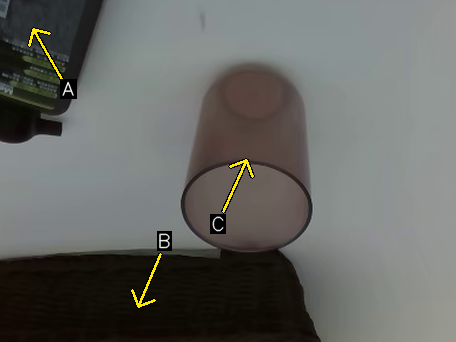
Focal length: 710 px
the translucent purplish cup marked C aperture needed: 6.5 cm
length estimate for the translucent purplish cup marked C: 10.9 cm
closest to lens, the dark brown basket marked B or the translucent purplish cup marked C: the translucent purplish cup
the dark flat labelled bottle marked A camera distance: 38.9 cm
